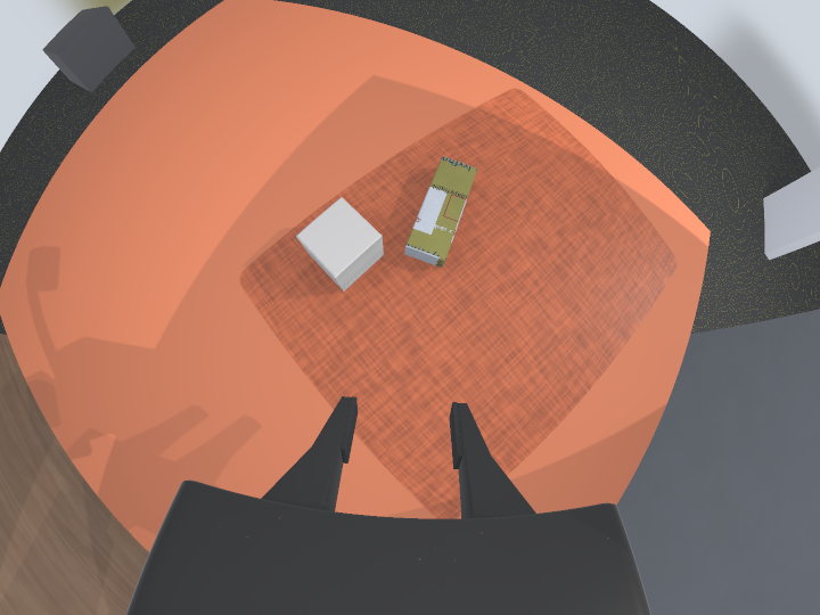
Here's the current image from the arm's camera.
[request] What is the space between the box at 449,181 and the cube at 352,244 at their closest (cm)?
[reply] Roughly 1.6 cm.
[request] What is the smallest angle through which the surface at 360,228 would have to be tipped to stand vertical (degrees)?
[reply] Roughly 90°.
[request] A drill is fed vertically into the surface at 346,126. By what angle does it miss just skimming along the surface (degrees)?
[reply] Roughly 90°.
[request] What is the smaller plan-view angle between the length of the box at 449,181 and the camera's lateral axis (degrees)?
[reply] Roughly 70°.
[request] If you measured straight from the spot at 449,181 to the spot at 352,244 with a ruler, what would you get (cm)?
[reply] Roughly 9.8 cm.
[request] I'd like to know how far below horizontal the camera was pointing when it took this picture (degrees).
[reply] Roughly 80°.
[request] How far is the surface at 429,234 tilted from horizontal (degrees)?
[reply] Roughly 0°.
